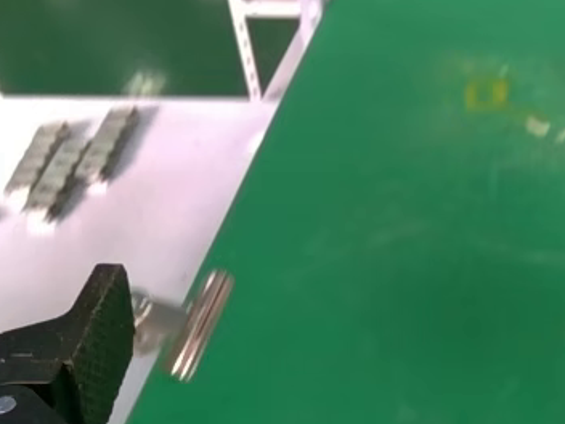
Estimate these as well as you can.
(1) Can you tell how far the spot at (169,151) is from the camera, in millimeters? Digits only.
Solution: 752
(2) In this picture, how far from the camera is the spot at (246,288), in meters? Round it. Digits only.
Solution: 0.42
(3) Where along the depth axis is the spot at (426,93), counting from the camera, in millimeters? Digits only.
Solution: 544
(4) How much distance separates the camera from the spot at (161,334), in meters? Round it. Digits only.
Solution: 0.40
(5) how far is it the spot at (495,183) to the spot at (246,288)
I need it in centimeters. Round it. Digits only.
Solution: 18
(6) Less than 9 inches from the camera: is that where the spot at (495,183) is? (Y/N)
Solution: N.
